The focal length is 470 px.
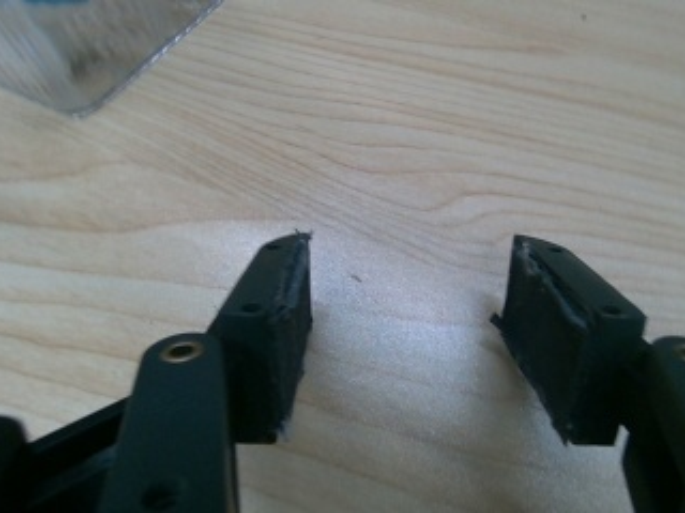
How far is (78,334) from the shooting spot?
0.111 meters

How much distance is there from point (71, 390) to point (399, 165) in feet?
0.320

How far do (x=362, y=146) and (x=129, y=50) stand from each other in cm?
7.9

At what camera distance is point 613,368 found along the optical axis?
0.223 ft

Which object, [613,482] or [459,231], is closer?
[613,482]

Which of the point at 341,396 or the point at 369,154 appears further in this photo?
the point at 369,154

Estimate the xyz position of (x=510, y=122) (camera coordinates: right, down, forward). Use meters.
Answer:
(0.051, -0.041, 0.138)

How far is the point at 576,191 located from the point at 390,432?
8.3 cm

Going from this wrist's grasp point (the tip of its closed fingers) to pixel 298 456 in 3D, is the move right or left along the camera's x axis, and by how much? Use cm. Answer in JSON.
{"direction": "left", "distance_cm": 2.5}

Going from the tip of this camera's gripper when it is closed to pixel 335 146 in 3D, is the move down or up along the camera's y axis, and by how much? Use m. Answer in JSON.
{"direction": "up", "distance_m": 0.041}

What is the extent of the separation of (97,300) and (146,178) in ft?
0.123

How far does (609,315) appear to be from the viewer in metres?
0.065

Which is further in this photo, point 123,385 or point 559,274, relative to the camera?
point 123,385

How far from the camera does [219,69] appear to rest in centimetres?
15.6

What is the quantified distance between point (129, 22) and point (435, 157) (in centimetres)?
10.0

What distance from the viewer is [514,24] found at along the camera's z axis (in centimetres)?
16.2

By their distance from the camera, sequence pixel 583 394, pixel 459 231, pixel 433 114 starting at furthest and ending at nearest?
pixel 433 114 → pixel 459 231 → pixel 583 394

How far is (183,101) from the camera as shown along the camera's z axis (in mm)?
149

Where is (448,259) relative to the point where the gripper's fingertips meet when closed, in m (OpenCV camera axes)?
(0.011, -0.008, 0.004)

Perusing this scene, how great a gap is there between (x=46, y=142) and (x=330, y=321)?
0.104m

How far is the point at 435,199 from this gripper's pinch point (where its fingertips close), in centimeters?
2.9

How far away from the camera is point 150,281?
11.7 centimetres

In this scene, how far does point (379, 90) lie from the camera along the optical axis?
0.484 feet

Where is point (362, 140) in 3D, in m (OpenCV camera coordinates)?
(0.006, -0.034, 0.137)

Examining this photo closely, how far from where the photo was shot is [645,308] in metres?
0.107

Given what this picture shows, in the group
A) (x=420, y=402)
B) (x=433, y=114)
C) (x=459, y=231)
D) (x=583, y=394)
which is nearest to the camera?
(x=583, y=394)

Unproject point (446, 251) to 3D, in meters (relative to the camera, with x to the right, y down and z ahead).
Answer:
(0.027, -0.001, 0.117)
